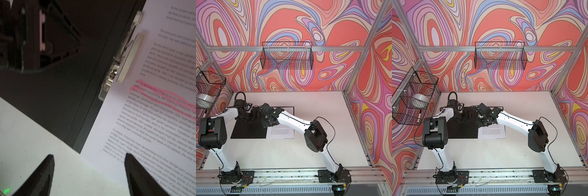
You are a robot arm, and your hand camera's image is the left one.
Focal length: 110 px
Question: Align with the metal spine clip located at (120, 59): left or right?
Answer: right

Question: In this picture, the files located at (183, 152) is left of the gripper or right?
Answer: right

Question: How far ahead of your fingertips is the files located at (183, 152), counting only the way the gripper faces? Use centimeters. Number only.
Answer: 4.7

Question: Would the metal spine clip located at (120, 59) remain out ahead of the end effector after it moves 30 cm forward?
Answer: No

